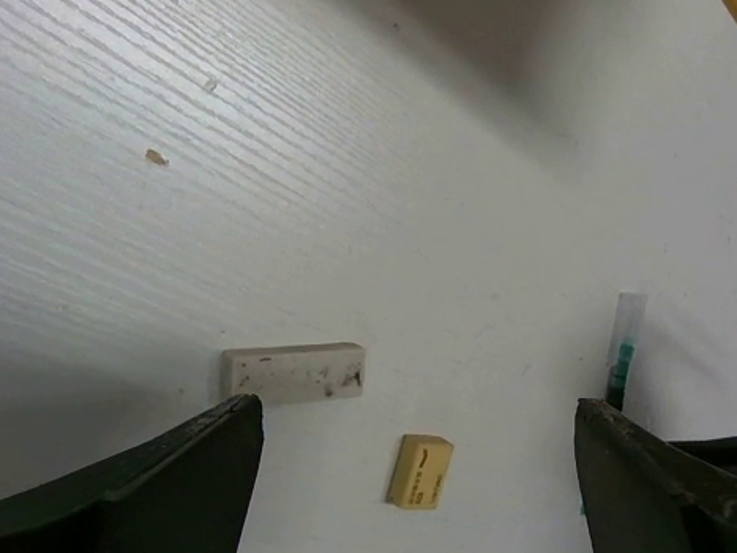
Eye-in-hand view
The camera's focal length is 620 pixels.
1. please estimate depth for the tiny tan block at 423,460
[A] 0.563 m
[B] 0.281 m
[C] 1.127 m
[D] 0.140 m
[B] 0.281 m
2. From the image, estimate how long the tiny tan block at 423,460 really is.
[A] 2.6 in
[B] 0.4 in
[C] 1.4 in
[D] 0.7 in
[C] 1.4 in
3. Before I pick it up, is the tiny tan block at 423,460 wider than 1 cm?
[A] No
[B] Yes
[B] Yes
